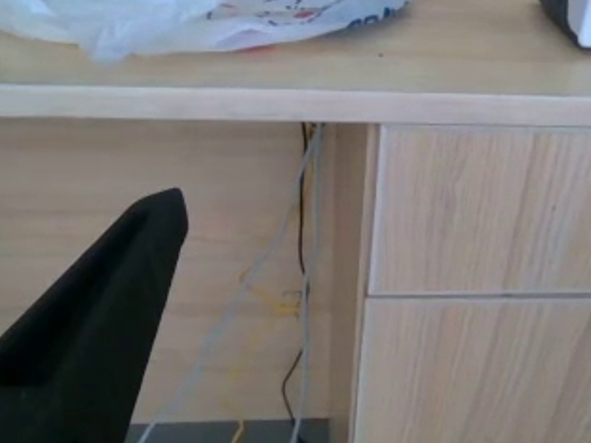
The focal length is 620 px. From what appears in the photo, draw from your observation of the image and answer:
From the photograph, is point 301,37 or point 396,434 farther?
point 396,434

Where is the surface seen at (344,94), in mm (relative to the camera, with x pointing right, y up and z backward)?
(28, 68, -336)

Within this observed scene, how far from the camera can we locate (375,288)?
431mm

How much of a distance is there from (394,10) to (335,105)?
0.114 metres

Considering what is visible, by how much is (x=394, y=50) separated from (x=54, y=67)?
7.52 inches

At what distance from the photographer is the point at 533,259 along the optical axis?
40.8 centimetres

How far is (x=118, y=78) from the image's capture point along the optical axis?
0.349 m

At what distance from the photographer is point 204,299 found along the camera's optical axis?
3.489ft

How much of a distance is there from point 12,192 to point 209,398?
1.751ft

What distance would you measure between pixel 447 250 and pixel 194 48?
20.2cm

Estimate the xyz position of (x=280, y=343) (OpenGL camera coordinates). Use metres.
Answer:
(-0.023, -0.220, -1.114)

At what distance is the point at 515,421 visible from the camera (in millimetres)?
520

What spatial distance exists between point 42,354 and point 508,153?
31.5 cm

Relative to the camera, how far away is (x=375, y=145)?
0.358 m

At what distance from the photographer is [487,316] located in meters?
0.446

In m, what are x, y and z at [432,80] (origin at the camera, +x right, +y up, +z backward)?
(0.078, 0.078, -0.342)

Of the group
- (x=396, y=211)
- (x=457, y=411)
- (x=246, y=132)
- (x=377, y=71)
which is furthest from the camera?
(x=246, y=132)

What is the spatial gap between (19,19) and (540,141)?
28.8 cm

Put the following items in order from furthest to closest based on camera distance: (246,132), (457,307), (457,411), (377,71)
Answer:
(246,132), (457,411), (457,307), (377,71)

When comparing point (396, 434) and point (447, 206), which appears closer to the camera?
point (447, 206)

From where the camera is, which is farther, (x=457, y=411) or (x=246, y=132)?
(x=246, y=132)

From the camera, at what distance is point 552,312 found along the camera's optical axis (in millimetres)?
442

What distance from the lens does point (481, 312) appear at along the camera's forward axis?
0.445 meters
